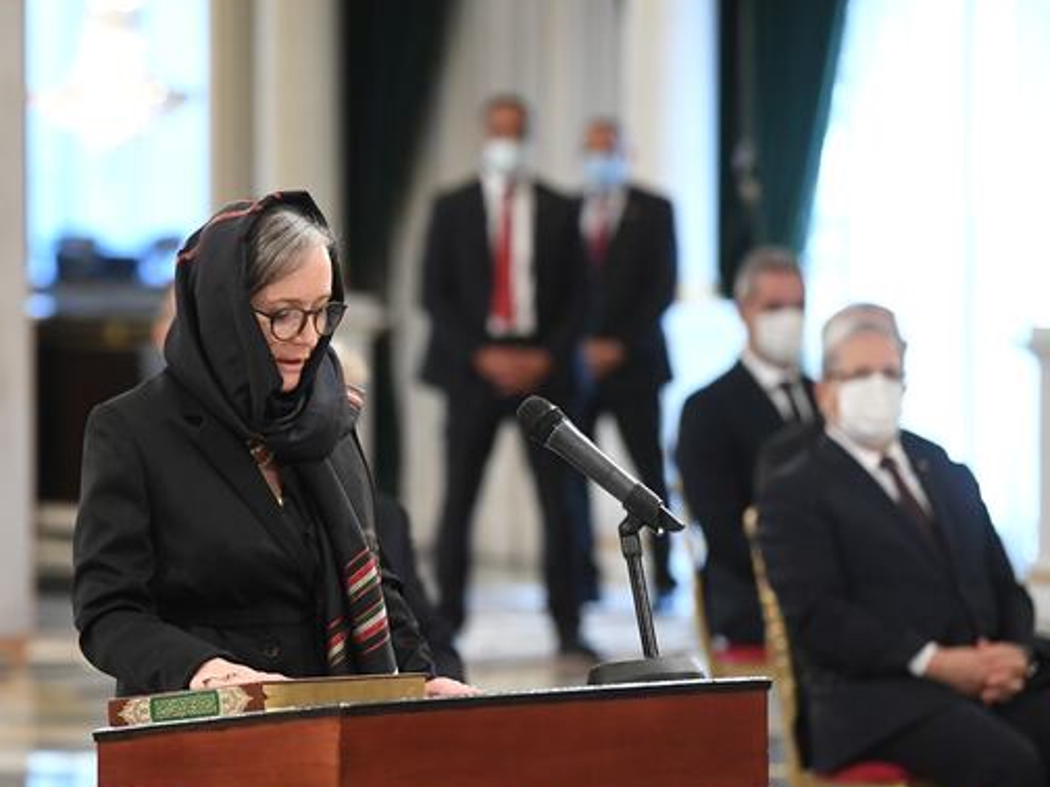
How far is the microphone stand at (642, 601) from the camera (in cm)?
579.3
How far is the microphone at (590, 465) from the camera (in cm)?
591.4
